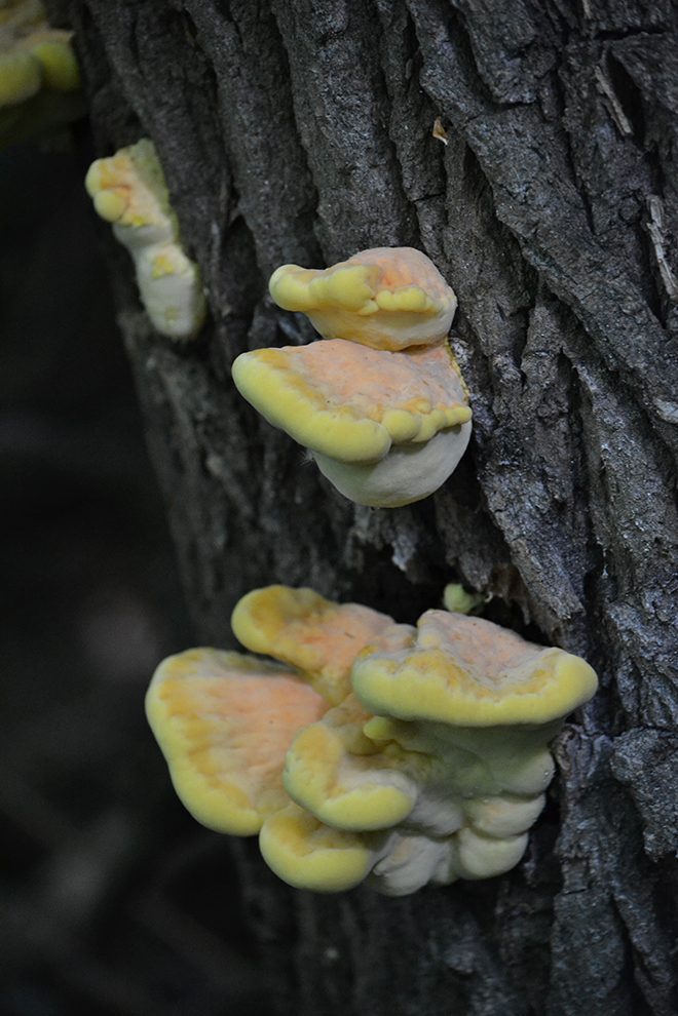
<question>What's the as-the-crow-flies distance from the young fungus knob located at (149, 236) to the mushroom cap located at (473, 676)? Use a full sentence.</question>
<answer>The vector from the young fungus knob located at (149, 236) to the mushroom cap located at (473, 676) has a length of 0.278 metres.</answer>
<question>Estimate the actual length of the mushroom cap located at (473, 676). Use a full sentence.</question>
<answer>The estimated length of the mushroom cap located at (473, 676) is 0.092 metres.</answer>
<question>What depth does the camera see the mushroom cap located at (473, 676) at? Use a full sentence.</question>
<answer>In camera coordinates, the mushroom cap located at (473, 676) has a depth of 0.390 metres.</answer>
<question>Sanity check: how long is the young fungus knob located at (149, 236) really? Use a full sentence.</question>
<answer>In real life, the young fungus knob located at (149, 236) is about 0.100 metres long.</answer>
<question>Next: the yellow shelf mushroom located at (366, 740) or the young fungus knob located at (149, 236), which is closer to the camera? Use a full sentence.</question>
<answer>Comparing how far the yellow shelf mushroom located at (366, 740) and the young fungus knob located at (149, 236) are from the camera, the nearer is the yellow shelf mushroom.</answer>
